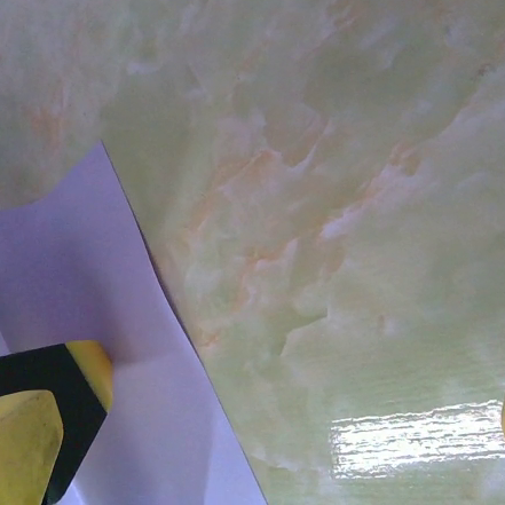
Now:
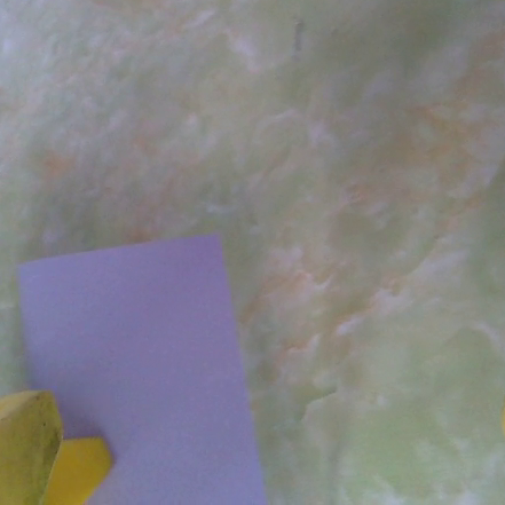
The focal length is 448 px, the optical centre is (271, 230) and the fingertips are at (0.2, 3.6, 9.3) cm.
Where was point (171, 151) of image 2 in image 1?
out of view
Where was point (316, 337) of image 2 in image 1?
[294, 242]
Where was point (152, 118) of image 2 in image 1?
out of view
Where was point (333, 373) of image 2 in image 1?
[321, 292]
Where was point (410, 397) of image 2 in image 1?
[435, 322]
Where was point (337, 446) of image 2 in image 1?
[331, 385]
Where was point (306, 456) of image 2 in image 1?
[289, 398]
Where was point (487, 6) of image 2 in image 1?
out of view
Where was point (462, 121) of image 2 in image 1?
out of view
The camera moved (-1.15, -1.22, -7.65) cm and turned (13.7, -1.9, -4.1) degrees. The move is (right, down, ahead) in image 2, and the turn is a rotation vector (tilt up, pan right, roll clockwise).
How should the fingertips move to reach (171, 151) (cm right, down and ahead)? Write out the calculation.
Match in image 1: out of view, so can't triangulate
Estimated depth ≈ 30.1 cm
Right of the camera = (x − centre x) × depth / focal length = (171 − 271) × 30.1 / 448 = -6.7 cm
Down from the camera = (y − centre y) × depth / focal length = (151 − 230) × 30.1 / 448 = -5.3 cm
From the fingertips = (right, down, depth) − fingertips = (-6.7, -5.3, 30.1) − (0.2, 3.6, 9.3) = (-6.9, -8.9, 20.8) cm
Would closing now pinch that exact spot? no
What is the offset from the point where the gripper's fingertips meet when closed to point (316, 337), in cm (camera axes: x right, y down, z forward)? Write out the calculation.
Match in image 1: (294, 242)
Lens distortion: small
With the camera's turn undone = (294, 242) rotated by (-13.7, 1.9, 4.1) degrees = (305, 354)
Shift in y = 354 − 337 = 17 px
Pixels from centre = 354 − 230 = 124 px
Depth = (focal length × move down − pixels from centre × move ahead) / shift = (448 × (-1.22) − 124 × (-7.65)) / 17 = (-546.56 − (-948.6)) / 17 = 402.04 / 17 = 23.6 cm
Right of the camera = (x − centre x) × depth / focal length = (316 − 271) × 23.6 / 448 = 2.4 cm
Down from the camera = (y − centre y) × depth / focal length = (337 − 230) × 23.6 / 448 = 5.6 cm
From the fingertips = (right, down, depth) − fingertips = (2.4, 5.6, 23.6) − (0.2, 3.6, 9.3) = (2.2, 2.0, 14.3) cm
Would closing now pinch that exact spot? no
